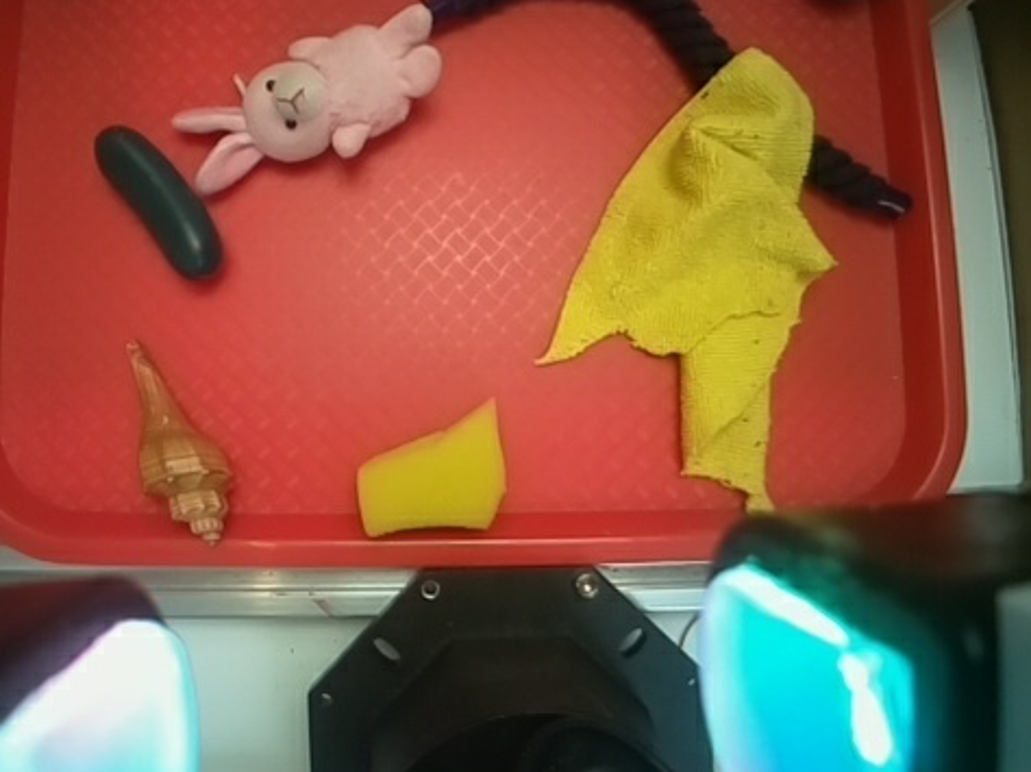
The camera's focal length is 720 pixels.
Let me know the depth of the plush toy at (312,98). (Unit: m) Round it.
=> about 0.25 metres
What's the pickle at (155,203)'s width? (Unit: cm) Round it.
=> about 2 centimetres
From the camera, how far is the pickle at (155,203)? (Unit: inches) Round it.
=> about 10 inches
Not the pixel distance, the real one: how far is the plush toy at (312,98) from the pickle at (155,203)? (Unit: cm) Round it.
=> about 7 centimetres
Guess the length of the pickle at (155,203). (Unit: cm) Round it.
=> about 7 centimetres
